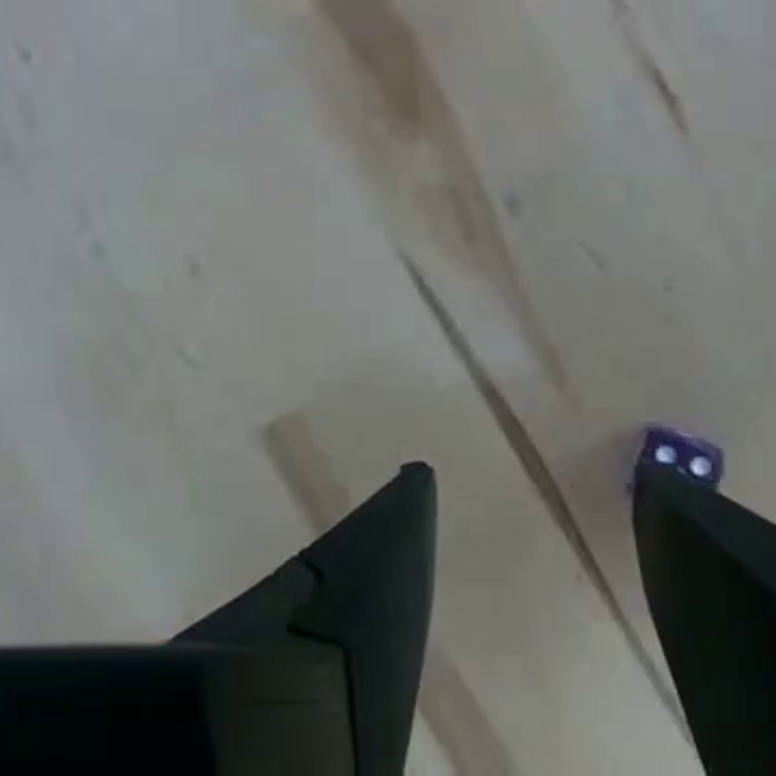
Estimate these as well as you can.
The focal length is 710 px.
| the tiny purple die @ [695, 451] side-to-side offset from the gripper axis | Right by 3 centimetres. |
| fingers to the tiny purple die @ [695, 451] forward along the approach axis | 2 centimetres. |
